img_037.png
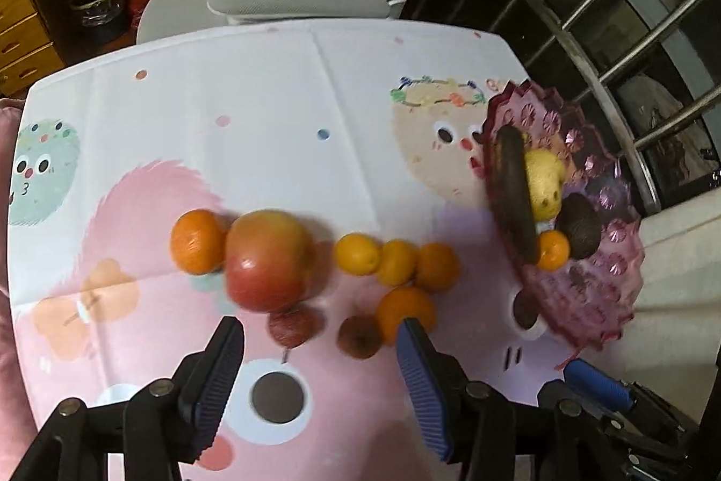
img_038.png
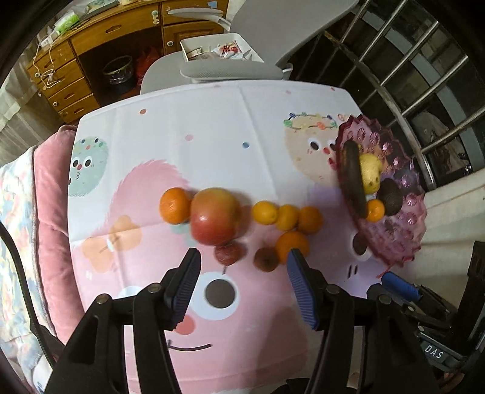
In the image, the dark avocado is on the right.
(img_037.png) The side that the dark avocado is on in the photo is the right.
